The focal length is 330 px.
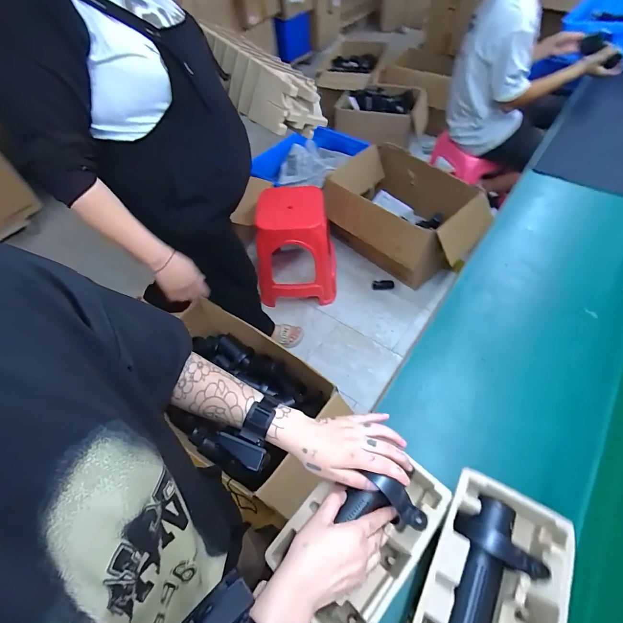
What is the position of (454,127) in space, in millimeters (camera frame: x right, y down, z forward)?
(668, -861, 1560)

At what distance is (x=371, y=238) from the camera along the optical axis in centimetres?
158.1

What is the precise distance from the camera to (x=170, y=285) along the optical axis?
77.8cm

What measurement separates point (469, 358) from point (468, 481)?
36.0cm

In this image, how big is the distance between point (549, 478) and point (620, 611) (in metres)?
0.186

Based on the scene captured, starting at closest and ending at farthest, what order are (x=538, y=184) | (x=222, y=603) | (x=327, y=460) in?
(x=222, y=603) < (x=327, y=460) < (x=538, y=184)

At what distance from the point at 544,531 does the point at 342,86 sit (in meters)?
2.704

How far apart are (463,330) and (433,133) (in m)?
2.064

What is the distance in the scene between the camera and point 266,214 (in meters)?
1.430

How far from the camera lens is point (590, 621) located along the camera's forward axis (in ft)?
1.694

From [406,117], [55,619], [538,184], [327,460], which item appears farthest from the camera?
[406,117]

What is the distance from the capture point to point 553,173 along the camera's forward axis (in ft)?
3.316

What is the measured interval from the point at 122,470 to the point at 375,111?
2501mm

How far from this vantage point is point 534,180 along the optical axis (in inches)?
38.89

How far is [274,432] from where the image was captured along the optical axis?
446mm

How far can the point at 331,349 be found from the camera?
1.565 m

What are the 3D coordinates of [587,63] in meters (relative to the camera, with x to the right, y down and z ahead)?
(0.995, -0.895, 1.205)

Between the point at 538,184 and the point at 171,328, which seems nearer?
the point at 171,328

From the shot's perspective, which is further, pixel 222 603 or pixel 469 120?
pixel 469 120

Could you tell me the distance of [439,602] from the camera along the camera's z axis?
388 mm

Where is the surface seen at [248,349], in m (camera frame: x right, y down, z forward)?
(-0.258, 0.155, 1.359)

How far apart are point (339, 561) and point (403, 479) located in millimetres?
125

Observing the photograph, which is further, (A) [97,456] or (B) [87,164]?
(B) [87,164]
